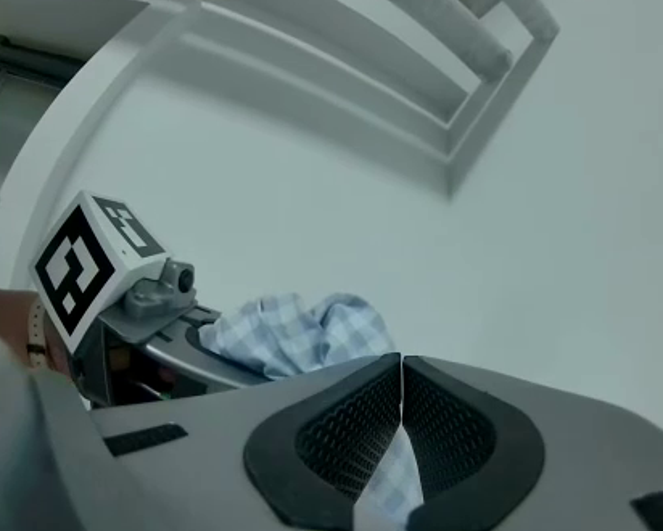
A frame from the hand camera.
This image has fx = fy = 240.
Find the cloth and give the pixel. -> (x=288, y=324)
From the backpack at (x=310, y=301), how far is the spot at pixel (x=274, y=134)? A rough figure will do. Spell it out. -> not in the image
Which is closer to the camera if you compare the spot at pixel (x=485, y=248) and the spot at pixel (x=621, y=181)? -> the spot at pixel (x=621, y=181)
